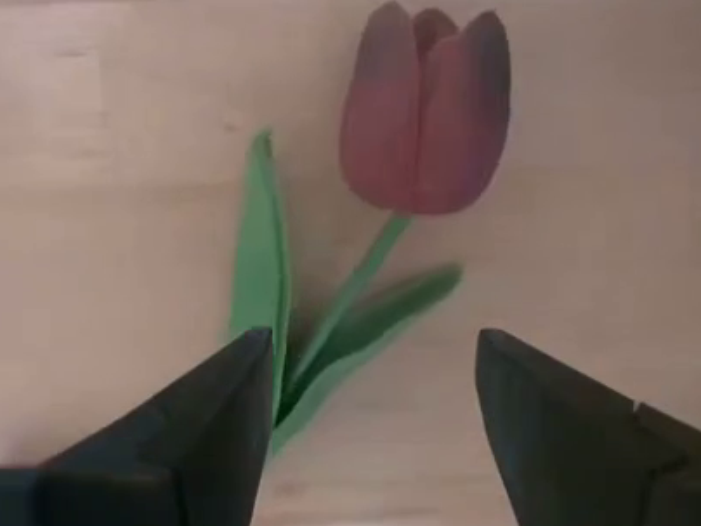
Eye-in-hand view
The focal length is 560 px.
Query: How far off is the spot at pixel (51, 85) from whoever took this picture (centimeters)? A rough figure will do. Tell me briefly.
Result: 14 cm or so.
Query: What is the Euclidean distance between the spot at pixel (684, 375) and the dark red bud flower near (424, 106) (centimeters)? A rough figure will do. Tell me briefly.
Result: Approximately 12 cm.
Query: the camera and the spot at pixel (33, 207) more than 8 cm apart? Write 1 for yes and 0 for no.
Result: 1
Query: Quick one: depth of the dark red bud flower near (424, 106) (centimeters)? A rough figure will do. Tell me briefly.
Result: I'd estimate 12 cm.
